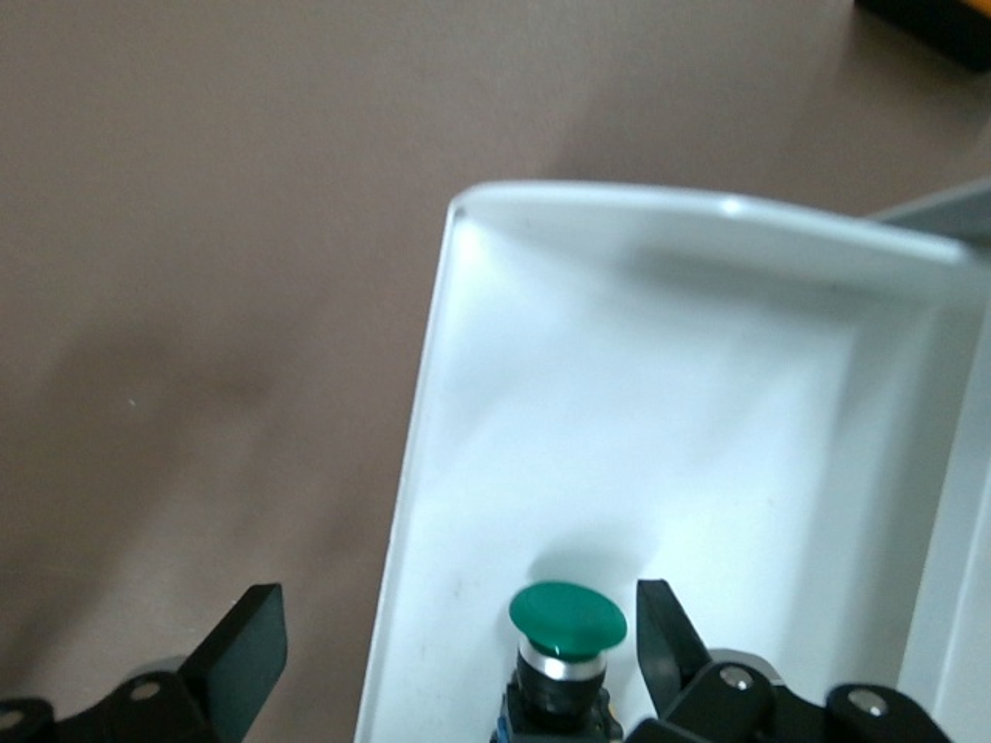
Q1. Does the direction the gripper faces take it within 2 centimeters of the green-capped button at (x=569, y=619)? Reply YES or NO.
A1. NO

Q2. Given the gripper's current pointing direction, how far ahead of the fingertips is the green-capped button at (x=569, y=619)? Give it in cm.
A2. approx. 2.0 centimeters

